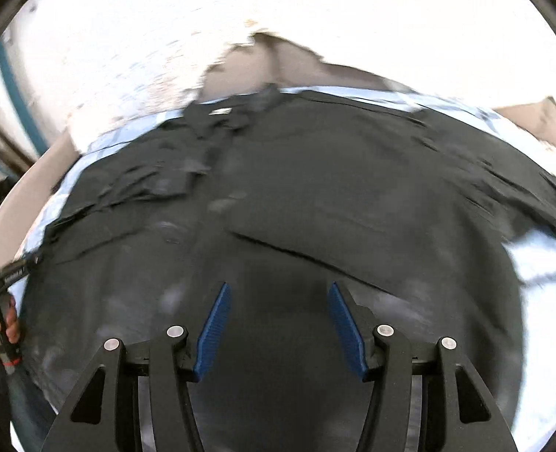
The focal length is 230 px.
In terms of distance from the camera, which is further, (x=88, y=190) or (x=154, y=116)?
(x=154, y=116)

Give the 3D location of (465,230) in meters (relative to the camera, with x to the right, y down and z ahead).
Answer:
(0.148, 0.002, 0.135)

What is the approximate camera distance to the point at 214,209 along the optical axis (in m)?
0.234

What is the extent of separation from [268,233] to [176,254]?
91 millimetres

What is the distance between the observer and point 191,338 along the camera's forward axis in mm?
73

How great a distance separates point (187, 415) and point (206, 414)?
0.092 meters

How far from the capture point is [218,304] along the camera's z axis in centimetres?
9.5

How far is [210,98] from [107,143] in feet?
1.079

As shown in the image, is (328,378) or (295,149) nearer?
(328,378)

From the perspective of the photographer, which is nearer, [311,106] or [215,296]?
[215,296]

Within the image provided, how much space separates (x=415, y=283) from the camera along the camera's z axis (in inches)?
5.38

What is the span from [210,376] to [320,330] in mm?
79

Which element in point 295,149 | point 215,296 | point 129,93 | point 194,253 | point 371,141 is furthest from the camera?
point 129,93

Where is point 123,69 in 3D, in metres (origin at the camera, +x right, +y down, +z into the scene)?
(-0.390, -0.404, 0.377)

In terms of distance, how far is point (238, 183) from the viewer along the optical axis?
0.252 meters

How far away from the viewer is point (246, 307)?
0.153 m

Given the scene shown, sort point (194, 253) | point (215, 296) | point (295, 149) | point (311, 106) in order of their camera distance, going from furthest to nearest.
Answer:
1. point (311, 106)
2. point (295, 149)
3. point (194, 253)
4. point (215, 296)

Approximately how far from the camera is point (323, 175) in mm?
228

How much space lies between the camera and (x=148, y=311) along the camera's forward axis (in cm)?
16.4

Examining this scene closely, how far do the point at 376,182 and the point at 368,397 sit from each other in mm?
181

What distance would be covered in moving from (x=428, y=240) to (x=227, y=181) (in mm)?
217

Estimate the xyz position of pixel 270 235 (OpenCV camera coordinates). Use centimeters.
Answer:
(-0.7, 0.8, 19.4)

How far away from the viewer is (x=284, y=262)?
0.565 ft
